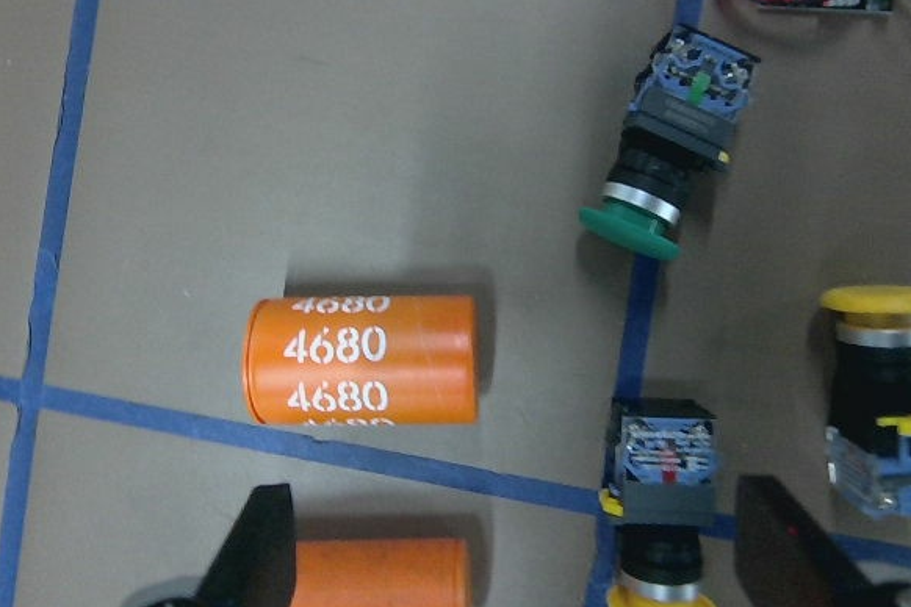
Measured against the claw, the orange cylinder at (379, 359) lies left.
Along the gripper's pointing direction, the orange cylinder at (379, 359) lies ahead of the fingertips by 3.5in.
